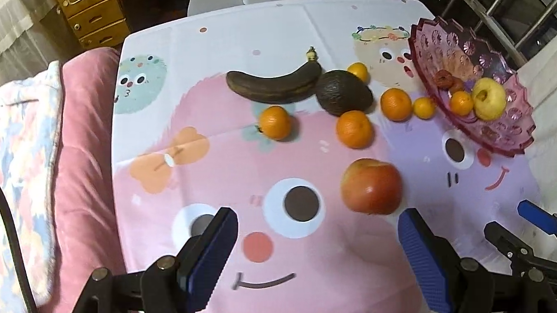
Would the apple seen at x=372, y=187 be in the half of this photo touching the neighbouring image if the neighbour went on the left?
No
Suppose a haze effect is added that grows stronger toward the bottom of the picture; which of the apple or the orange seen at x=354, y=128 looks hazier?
The apple
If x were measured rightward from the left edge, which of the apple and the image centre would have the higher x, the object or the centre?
The object
